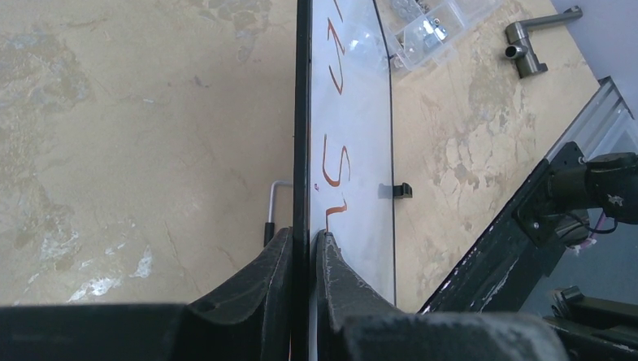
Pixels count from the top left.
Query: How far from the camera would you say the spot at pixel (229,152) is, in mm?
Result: 368
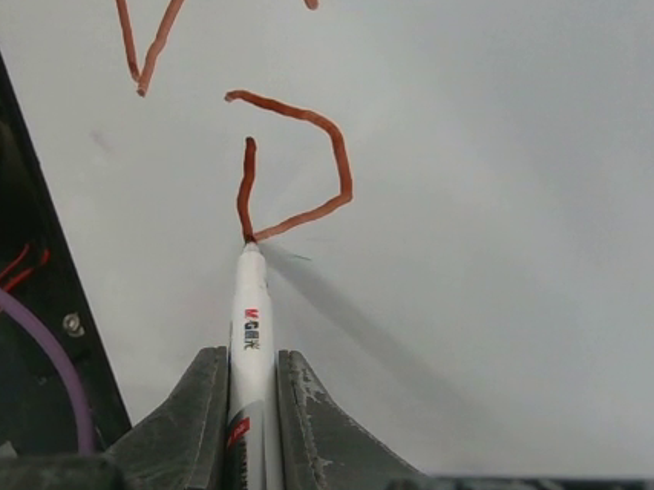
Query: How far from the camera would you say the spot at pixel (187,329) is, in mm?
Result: 227
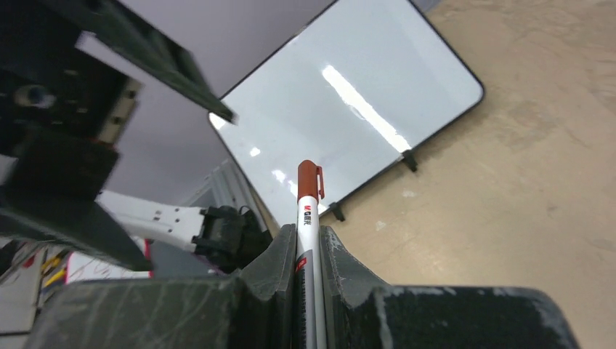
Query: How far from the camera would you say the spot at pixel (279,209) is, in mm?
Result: 570
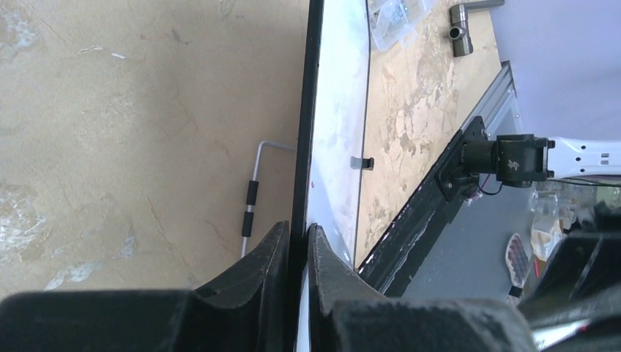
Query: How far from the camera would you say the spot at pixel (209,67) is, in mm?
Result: 304
